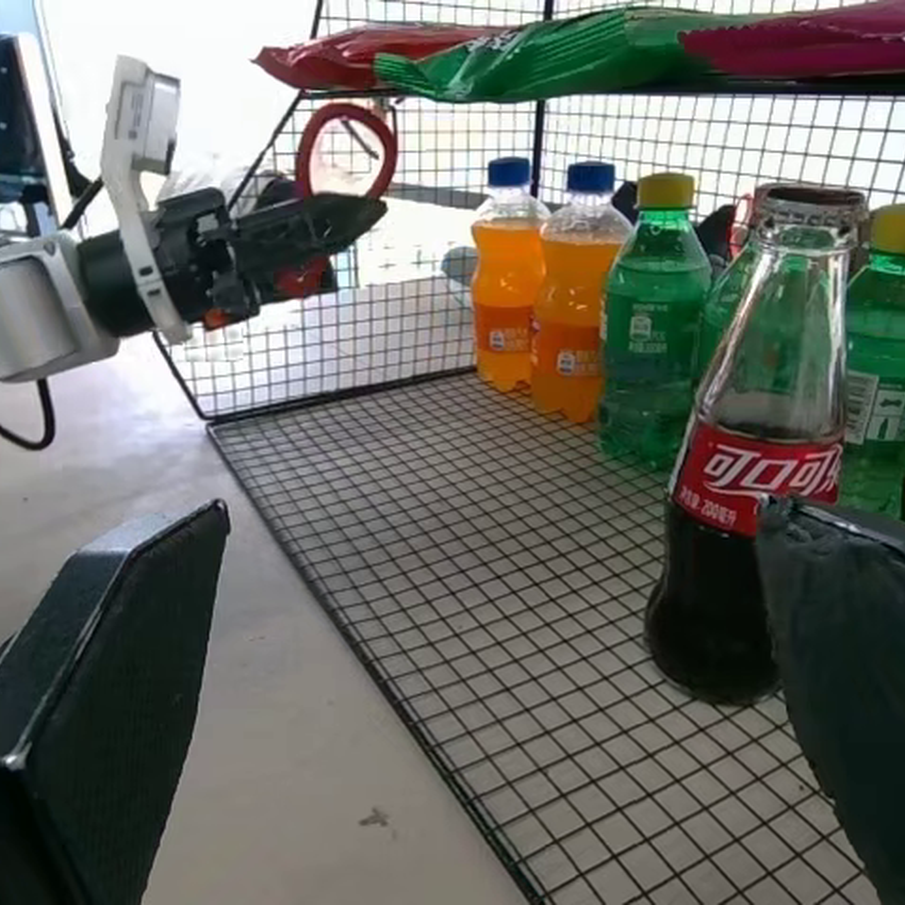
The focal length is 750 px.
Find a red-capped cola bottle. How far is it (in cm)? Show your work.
Position in the image: (766, 425)
Edges: (690, 692), (845, 190)
Size in pixels = √((845 − 690)² + (692 − 190)²) = 525 px
Physical size ≈ 18.0 cm
Depth = focal length × physical size ÷ size in pixels = 750 × 18.0 ÷ 525 = 25.7 cm
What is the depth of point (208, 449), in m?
0.480
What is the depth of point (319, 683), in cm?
29.2
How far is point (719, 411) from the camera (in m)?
0.248
